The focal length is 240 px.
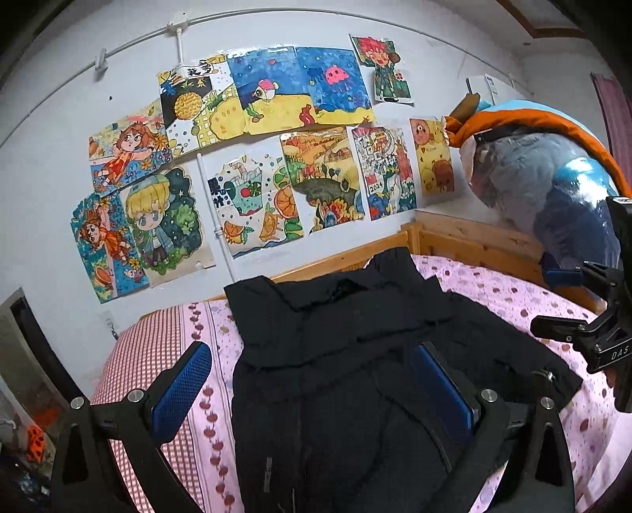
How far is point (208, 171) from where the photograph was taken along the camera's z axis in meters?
0.669

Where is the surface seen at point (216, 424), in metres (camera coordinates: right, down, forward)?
(-0.150, 0.233, 0.305)

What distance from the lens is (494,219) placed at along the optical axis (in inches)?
24.92

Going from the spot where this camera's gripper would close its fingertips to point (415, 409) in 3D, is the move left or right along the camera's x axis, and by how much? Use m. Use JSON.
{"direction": "right", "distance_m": 0.131}

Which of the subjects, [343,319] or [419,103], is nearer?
[343,319]

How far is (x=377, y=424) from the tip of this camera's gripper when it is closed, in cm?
20.0

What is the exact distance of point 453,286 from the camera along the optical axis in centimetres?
52.2

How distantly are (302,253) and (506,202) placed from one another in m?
0.690

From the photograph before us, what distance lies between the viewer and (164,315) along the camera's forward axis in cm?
46.3

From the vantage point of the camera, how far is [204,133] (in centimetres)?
60.8

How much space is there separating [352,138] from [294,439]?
0.908 meters

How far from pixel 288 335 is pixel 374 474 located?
1.017ft

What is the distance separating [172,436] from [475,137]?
0.768 meters

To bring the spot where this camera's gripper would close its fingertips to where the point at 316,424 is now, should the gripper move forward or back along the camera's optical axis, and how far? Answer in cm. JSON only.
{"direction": "forward", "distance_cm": 14.1}

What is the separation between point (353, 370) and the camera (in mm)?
370

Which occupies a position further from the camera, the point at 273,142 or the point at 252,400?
the point at 273,142

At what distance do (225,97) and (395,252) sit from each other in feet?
2.370

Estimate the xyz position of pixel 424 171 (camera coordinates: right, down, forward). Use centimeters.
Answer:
(50.1, -46.6, 93.9)

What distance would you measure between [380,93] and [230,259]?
88.1cm

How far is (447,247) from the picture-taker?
31.16 inches

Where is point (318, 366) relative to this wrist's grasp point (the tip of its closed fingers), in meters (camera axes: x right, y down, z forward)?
(0.010, 0.119, 0.258)

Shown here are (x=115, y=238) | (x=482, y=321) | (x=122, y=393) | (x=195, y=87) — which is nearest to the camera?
(x=122, y=393)

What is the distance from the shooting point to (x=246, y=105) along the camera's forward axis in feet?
2.061

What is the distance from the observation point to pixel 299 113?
695 mm

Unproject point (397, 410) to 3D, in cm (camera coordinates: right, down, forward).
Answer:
(10.9, 17.4, 26.4)

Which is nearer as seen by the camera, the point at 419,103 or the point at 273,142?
the point at 273,142

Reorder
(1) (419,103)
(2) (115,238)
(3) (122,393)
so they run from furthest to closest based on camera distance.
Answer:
1. (1) (419,103)
2. (2) (115,238)
3. (3) (122,393)
